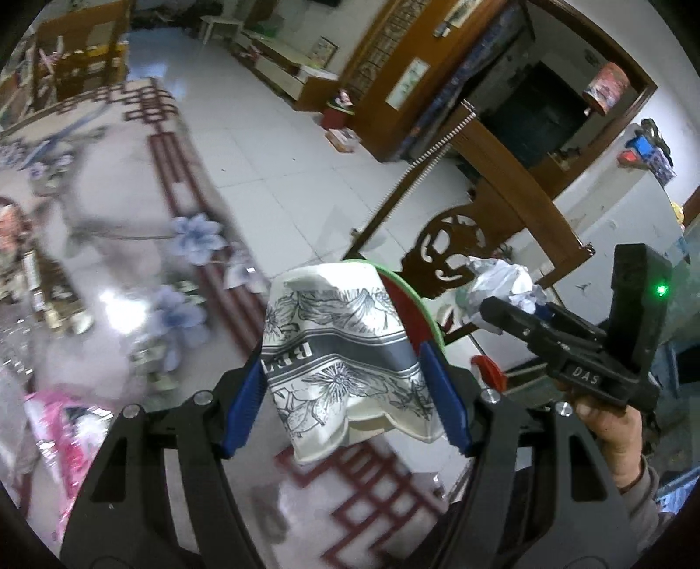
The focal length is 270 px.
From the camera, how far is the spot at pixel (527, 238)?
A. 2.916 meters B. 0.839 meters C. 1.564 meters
C. 1.564 meters
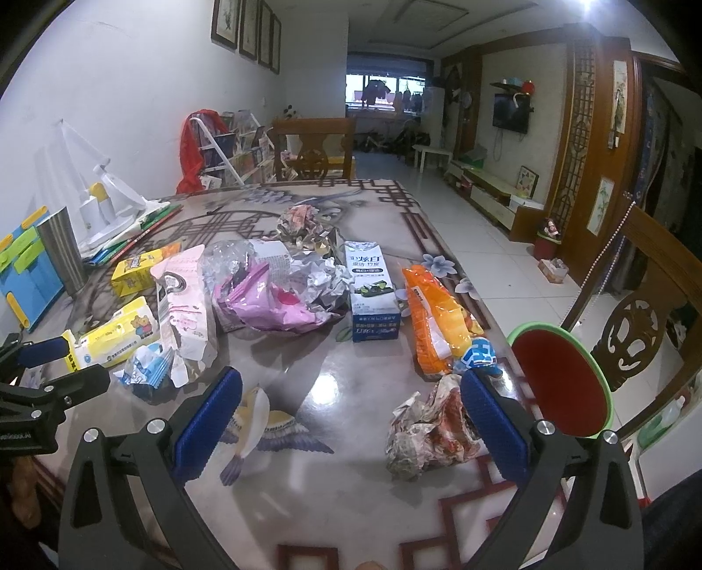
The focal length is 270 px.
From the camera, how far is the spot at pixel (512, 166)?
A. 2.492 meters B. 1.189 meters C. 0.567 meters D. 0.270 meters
A. 2.492 meters
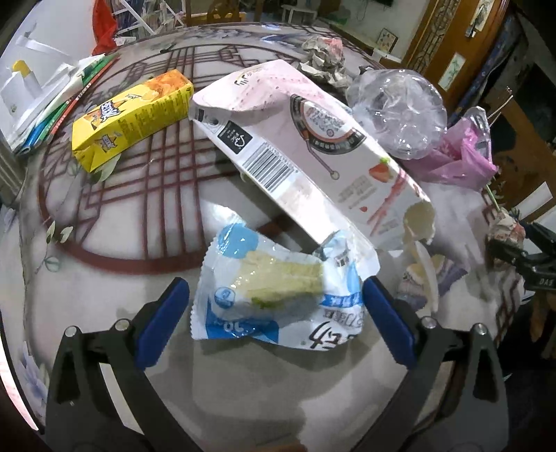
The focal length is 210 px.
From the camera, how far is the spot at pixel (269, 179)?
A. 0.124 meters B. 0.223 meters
A. 0.124 meters
